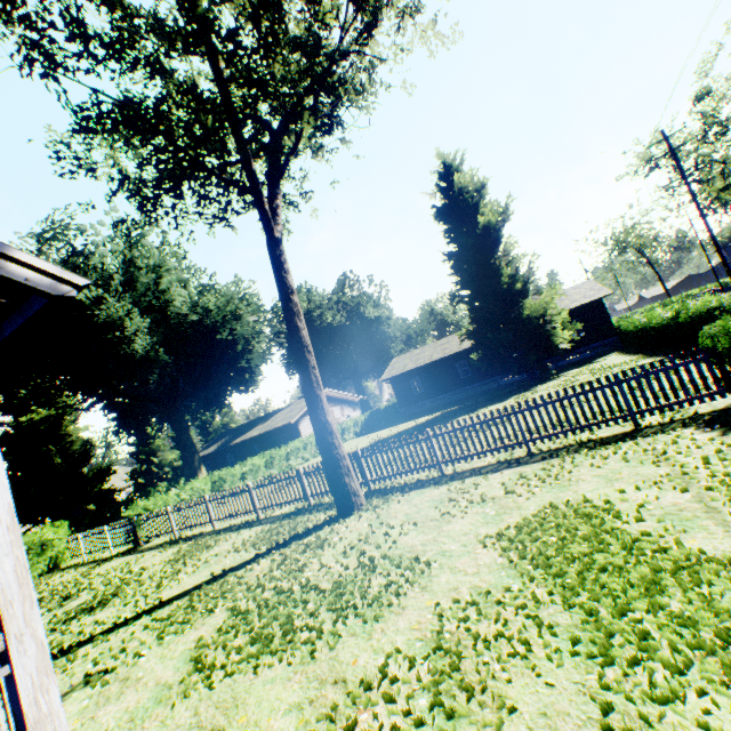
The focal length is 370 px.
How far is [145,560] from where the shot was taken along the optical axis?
44.8 ft

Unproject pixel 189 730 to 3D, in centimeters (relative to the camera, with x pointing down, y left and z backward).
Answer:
(399, 193, -400)

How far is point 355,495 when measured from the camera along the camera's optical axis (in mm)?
10125

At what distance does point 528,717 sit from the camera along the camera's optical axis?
2826 mm

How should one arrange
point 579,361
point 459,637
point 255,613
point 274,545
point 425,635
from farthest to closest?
1. point 579,361
2. point 274,545
3. point 255,613
4. point 425,635
5. point 459,637

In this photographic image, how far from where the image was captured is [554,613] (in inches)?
149

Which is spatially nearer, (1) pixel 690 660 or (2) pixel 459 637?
(1) pixel 690 660

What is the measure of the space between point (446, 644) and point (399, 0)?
1271 cm

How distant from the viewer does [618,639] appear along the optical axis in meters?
3.23

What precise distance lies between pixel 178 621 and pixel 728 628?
803 centimetres

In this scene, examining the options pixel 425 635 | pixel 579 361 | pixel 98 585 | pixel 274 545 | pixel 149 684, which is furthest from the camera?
pixel 579 361

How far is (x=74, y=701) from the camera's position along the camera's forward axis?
17.8 feet

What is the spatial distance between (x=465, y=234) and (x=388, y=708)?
3094 centimetres

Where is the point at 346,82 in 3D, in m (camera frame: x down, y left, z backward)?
(-10.56, 0.70, -13.66)

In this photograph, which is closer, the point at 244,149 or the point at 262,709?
the point at 262,709

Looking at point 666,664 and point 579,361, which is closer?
point 666,664

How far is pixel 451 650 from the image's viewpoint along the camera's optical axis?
3787 mm

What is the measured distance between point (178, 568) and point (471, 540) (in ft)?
30.2

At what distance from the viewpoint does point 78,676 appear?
6141mm

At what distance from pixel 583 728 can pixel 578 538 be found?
2634mm

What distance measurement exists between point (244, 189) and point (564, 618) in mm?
11861

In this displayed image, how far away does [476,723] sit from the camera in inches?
115

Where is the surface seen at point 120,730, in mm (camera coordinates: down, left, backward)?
(4399, 2954, -4406)
